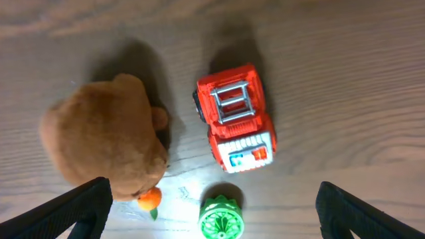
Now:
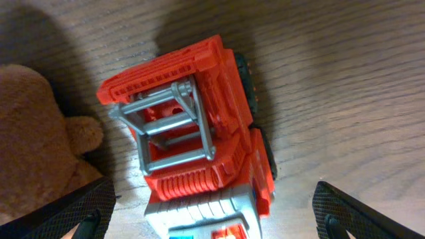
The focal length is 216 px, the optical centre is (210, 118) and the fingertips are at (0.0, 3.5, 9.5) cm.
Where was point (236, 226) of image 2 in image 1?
[262, 148]
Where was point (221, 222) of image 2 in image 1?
[255, 147]
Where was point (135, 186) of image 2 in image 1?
[181, 158]
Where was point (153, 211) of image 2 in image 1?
[221, 143]
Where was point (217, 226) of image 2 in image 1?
[254, 149]
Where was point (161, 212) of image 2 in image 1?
[225, 143]
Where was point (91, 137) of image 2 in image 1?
[163, 120]
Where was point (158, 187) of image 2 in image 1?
[225, 130]
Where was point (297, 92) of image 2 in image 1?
[286, 97]
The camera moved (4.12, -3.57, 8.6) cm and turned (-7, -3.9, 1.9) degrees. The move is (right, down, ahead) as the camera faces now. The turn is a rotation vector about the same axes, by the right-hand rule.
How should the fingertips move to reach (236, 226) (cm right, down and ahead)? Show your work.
Match in image 1: (262, 148)
Lens distortion: small
Corrected for the turn = (262, 148) rotated by (7, 3.9, -1.9) degrees = (278, 120)
Shift in y = 120 - 226 = -106 px
Pixels from centre = 120 - 118 = 2 px
Depth = (focal length · move down - pixels from centre · move ahead) / shift = (216 · (-3.57) - 2 · 8.6) / (-106) = (-771.12 - 17.2) / (-106) = -788.32 / (-106) = 7.4 cm
Right of the camera = (x - centre x) · depth / focal length = (236 - 210) · 7.4 / 216 = 0.9 cm
Down from the camera = (y - centre y) · depth / focal length = (226 - 118) · 7.4 / 216 = 3.7 cm
From the fingertips = (right, down, depth) - fingertips = (0.9, 3.7, 7.4) - (0.0, 3.5, 9.5) = (0.9, 0.2, -2.1) cm
Would closing now pinch that exact spot? yes
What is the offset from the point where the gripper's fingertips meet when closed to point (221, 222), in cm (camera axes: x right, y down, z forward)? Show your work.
Match in image 1: (255, 147)
Lens distortion: small
Corrected for the turn = (255, 147) rotated by (7, 3.9, -1.9) degrees = (271, 119)
Shift in y = 119 - 222 = -103 px
Pixels from centre = 119 - 118 = 1 px
Depth = (focal length · move down - pixels from centre · move ahead) / shift = (216 · (-3.57) - 1 · 8.6) / (-103) = (-771.12 - 8.6) / (-103) = -779.72 / (-103) = 7.6 cm
Right of the camera = (x - centre x) · depth / focal length = (221 - 210) · 7.6 / 216 = 0.4 cm
Down from the camera = (y - centre y) · depth / focal length = (222 - 118) · 7.6 / 216 = 3.7 cm
From the fingertips = (right, down, depth) - fingertips = (0.4, 3.7, 7.6) - (0.0, 3.5, 9.5) = (0.4, 0.2, -1.9) cm
Would closing now pinch that exact spot? yes
